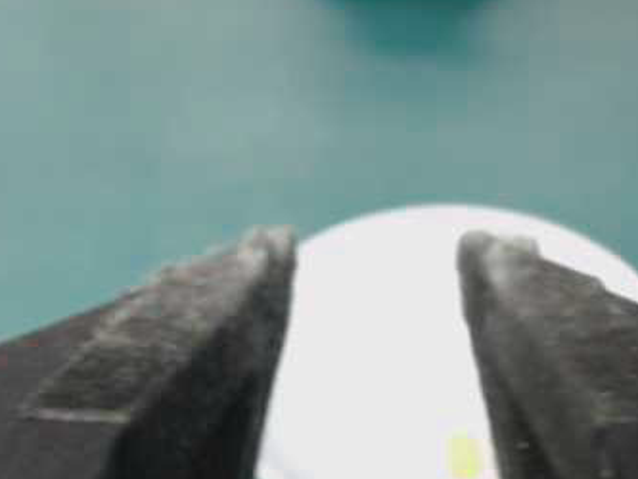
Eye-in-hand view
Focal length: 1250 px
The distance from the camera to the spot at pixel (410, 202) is 0.58 meters.
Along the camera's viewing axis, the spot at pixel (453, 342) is 0.47 meters out.
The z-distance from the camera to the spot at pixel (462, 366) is 0.47 meters.
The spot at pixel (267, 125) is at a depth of 0.63 meters.
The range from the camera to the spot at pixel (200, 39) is 0.70 meters.
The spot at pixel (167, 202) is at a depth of 0.58 meters.
